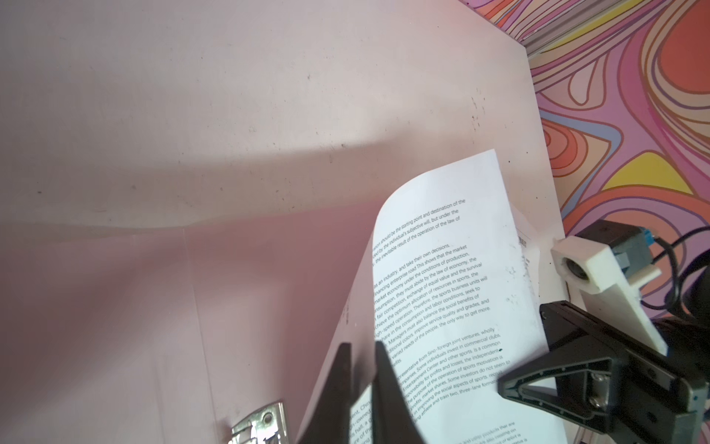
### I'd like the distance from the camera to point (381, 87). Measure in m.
The camera is 0.247 m from point (381, 87).

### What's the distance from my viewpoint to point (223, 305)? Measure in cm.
Depth: 14.1 cm.

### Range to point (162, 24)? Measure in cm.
Looks like 14.1 cm.

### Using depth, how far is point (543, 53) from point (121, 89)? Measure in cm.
79.1 cm or so.

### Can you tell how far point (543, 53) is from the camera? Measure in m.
Approximately 0.589 m.

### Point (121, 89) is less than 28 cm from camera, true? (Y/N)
Y.

